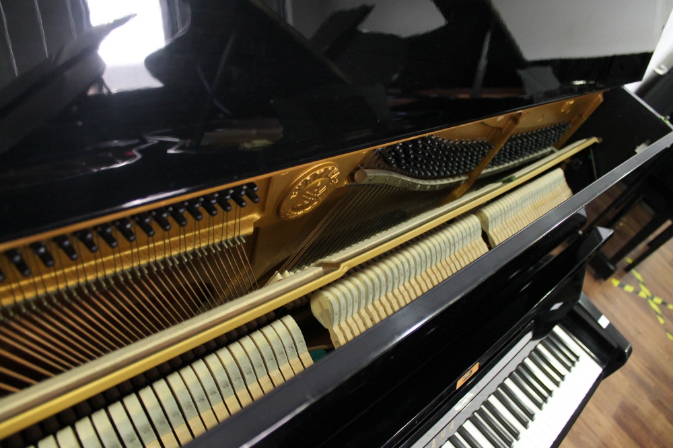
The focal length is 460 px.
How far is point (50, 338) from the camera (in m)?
0.603
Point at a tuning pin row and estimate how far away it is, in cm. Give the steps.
Position in the image: (434, 157)
Edge pixels: (381, 159), (486, 153)
Size in pixels = √((486 - 381)² + (159 - 153)²) = 105 px
Real size ≈ 23.5 cm
Distance from the camera = focal length × real size / size in pixels = 460 × 23.5 / 105 = 103.0 cm
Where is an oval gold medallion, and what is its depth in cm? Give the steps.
Position in the image: (309, 191)
Edge pixels: (280, 216), (336, 166)
Size in pixels = √((336 - 280)² + (216 - 166)²) = 75 px
Real size ≈ 12.6 cm
Distance from the camera = focal length × real size / size in pixels = 460 × 12.6 / 75 = 77.3 cm
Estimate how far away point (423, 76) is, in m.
0.830
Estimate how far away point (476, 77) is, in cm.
91.4
